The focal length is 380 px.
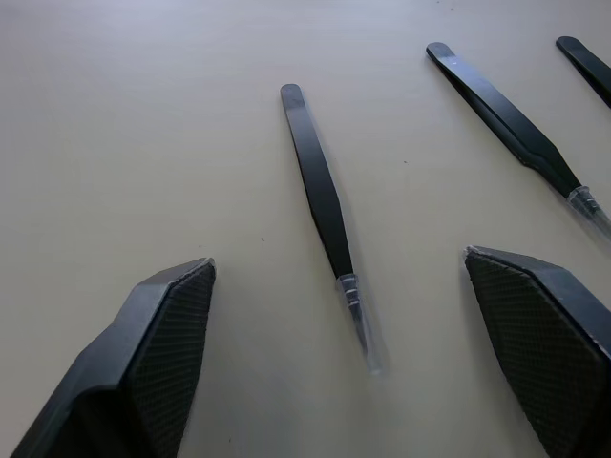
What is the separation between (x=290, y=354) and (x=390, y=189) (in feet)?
0.20

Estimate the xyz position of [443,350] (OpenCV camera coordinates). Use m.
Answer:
(0.034, 0.031, 0.092)

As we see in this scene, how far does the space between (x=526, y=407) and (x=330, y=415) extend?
0.04 meters

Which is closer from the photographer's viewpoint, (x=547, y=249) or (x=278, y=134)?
(x=547, y=249)

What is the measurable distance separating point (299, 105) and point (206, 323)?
0.283 ft

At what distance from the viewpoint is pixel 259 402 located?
8.7 cm

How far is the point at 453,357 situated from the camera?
0.301 ft

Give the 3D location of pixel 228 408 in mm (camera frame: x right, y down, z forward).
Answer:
(-18, 42, 86)

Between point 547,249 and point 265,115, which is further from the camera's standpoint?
point 265,115

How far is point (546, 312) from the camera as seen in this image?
67 millimetres

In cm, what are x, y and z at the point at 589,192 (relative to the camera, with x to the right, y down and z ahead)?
(9.0, -1.1, 11.6)

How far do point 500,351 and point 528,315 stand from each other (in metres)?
0.02

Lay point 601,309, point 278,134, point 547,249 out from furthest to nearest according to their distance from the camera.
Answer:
point 278,134 > point 547,249 > point 601,309

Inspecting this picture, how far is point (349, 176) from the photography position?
4.86 inches

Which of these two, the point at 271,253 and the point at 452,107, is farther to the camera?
the point at 452,107

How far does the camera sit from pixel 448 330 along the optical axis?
0.10m

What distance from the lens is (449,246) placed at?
11.0 centimetres

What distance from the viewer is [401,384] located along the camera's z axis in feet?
0.29

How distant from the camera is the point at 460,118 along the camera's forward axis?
0.14 meters

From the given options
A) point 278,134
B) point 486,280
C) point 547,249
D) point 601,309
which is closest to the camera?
point 601,309

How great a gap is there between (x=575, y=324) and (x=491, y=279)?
26 mm

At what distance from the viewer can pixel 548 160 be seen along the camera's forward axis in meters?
0.12
